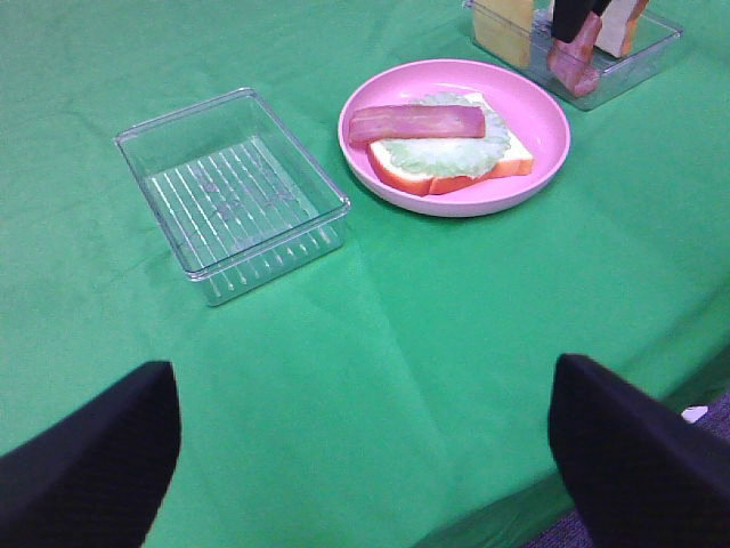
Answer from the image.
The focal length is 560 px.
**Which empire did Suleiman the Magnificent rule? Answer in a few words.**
The Ottoman Empire

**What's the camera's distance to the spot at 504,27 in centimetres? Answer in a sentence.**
Its depth is about 61.0 cm.

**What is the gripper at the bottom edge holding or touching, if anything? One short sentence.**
It isn't holding or touching anything.

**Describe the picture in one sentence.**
Between two dark gripper fingers, a green cloth holds an empty clear bin, a pink plate with bread, lettuce and a bacon-like strip, and another clear bin of food pieces that something dark is reaching into.

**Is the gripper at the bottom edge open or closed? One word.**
Open

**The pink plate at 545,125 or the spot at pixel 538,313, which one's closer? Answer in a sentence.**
It looks like the spot at pixel 538,313 is nearer.

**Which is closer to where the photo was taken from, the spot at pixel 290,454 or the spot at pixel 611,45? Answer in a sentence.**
It's the spot at pixel 290,454.

